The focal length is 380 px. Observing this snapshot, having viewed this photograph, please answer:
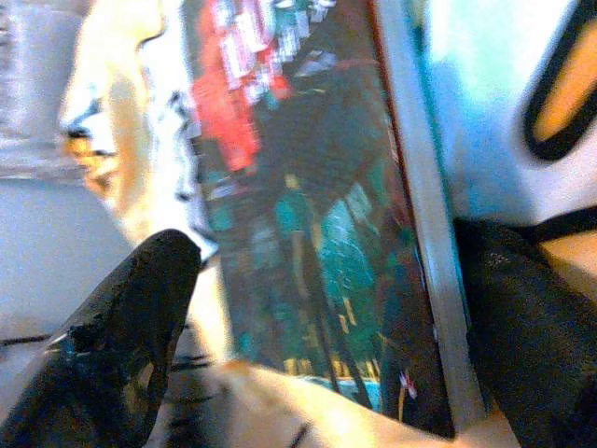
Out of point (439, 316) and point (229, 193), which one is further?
point (229, 193)

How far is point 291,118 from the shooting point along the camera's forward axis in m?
0.112

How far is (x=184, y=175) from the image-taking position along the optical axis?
0.235 metres

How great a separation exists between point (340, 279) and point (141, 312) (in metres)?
0.052

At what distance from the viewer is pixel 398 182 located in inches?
3.15

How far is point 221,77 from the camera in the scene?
15.1 centimetres

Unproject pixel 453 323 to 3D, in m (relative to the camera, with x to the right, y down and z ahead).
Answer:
(0.033, 0.022, 0.080)

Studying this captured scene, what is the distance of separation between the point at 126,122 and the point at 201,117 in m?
0.178

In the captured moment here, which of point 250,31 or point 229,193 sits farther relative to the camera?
point 229,193

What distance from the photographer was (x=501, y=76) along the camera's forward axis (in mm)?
83

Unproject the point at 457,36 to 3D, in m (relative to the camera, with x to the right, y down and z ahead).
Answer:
(0.038, -0.044, 0.089)

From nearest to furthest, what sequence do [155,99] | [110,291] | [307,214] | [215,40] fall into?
1. [110,291]
2. [307,214]
3. [215,40]
4. [155,99]

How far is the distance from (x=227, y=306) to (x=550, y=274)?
0.130 meters

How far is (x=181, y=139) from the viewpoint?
23.9 cm

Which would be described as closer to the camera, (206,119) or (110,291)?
(110,291)

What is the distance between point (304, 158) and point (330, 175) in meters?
0.013

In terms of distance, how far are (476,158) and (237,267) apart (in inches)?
4.00

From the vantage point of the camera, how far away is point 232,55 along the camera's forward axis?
142 mm

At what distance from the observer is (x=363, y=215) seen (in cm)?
9.0

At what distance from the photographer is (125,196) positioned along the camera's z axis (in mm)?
347

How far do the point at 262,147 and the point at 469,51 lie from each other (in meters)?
0.069

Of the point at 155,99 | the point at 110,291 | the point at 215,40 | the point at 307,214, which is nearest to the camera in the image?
the point at 110,291

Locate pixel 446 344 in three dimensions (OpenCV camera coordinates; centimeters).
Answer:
(3.1, 2.6, 7.9)
